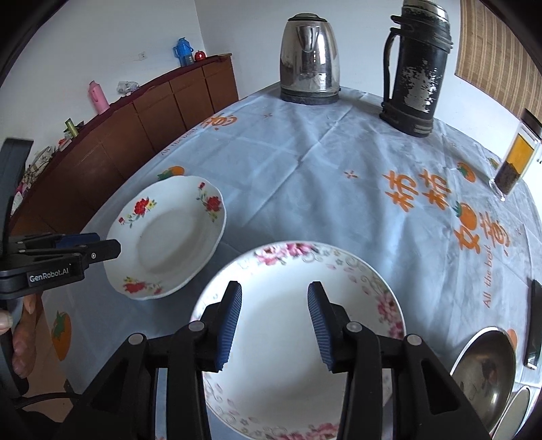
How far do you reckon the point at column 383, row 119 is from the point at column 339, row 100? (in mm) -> About 135 mm.
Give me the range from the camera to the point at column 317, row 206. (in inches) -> 9.9 in or so.
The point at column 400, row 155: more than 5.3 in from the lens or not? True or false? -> True
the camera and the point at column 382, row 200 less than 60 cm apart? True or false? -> True
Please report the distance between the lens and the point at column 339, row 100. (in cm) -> It's about 44.9 cm away.
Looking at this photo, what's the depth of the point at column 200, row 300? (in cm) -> I'd say 15.8 cm.
